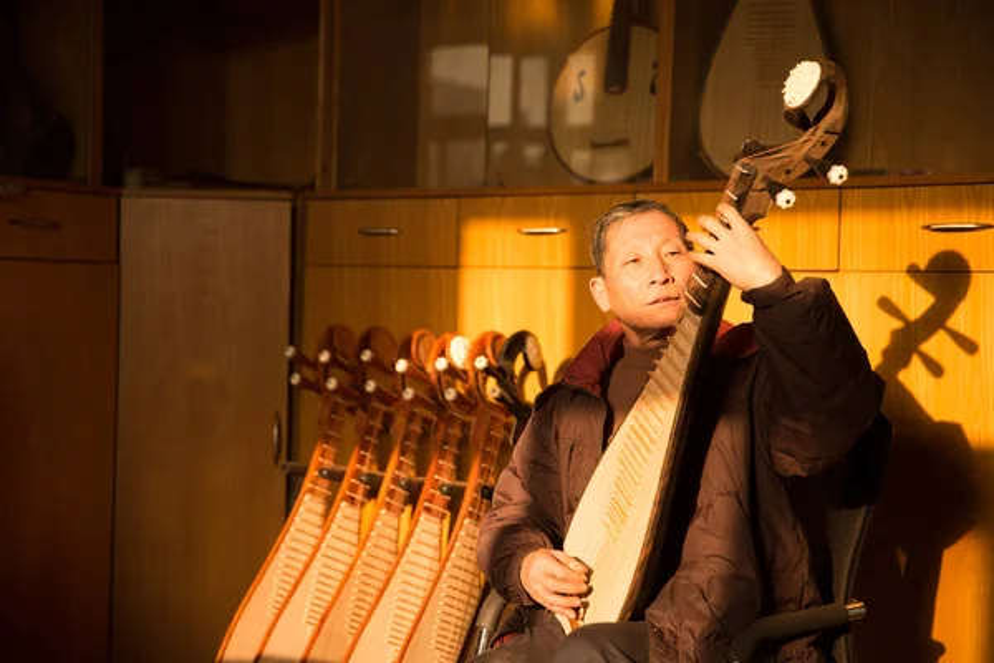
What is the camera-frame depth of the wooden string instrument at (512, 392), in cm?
279.1
